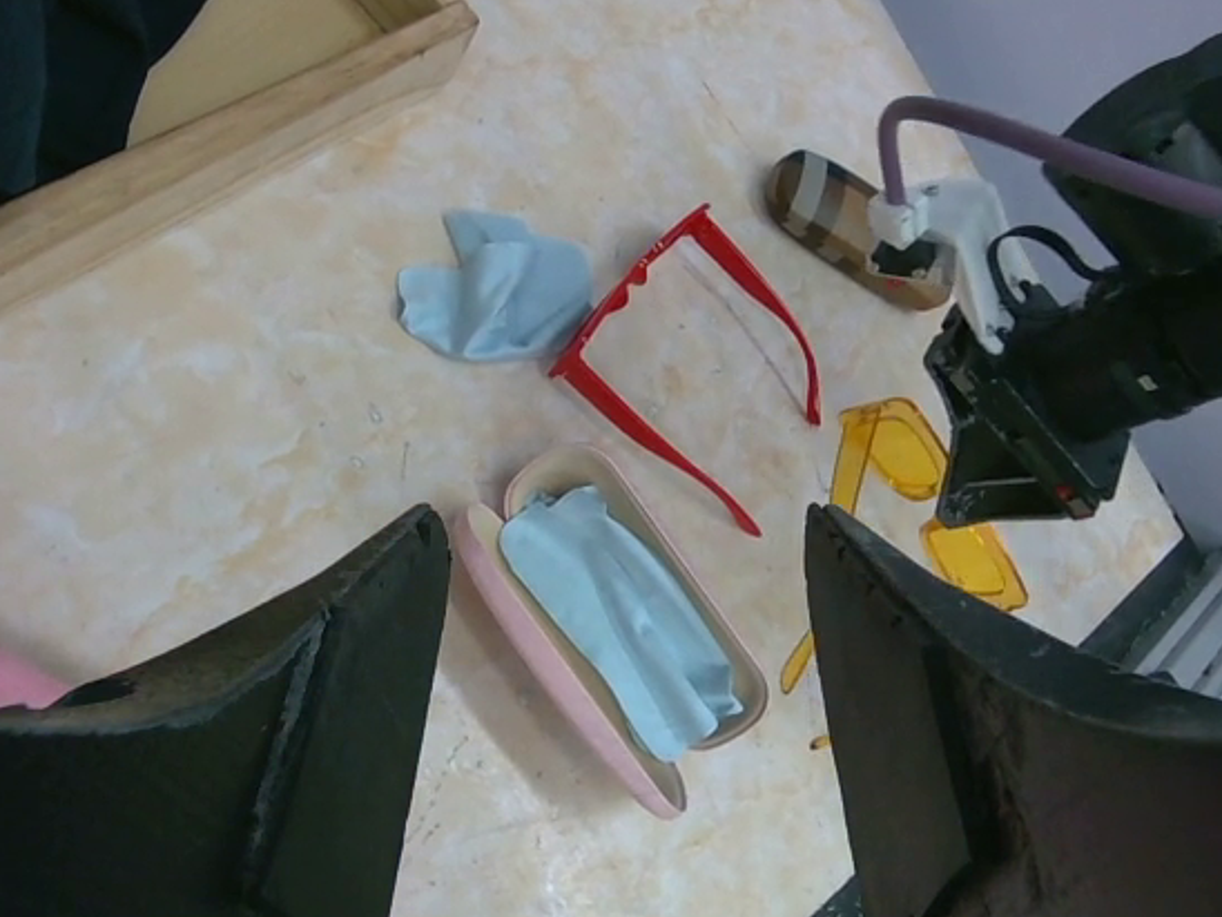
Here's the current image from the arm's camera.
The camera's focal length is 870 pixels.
### how big is the blue cloth at [598, 581] lengthwise
Use cm. Just the number.
13.6

### Let me know the depth of the pink case. Use cm. Just the number.
41.8

### narrower than 9.1 centimeters, the blue cloth at [598, 581]? Reply YES or NO.
YES.

### need distance the pink case at [563, 469] to the blue cloth at [598, 581]
Use cm. Just the number.
5.5

